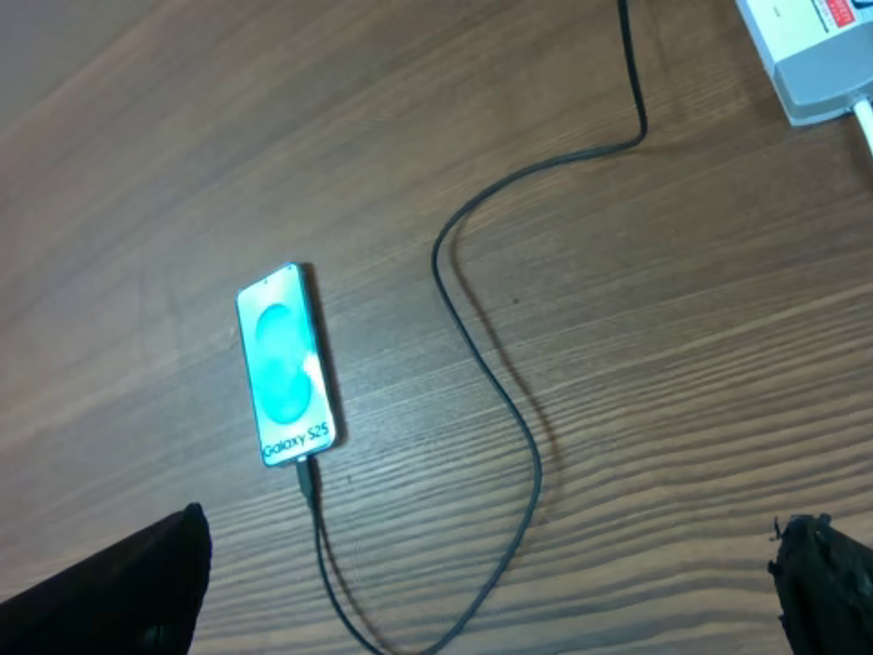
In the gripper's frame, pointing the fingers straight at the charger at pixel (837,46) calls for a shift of 17.6 centimetres to the right and 7.7 centimetres up.
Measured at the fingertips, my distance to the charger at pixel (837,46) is 32.7 centimetres.
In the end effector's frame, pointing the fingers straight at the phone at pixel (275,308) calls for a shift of 17.0 centimetres to the left and 10.4 centimetres down.
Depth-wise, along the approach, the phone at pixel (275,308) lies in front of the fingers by 34.4 centimetres.
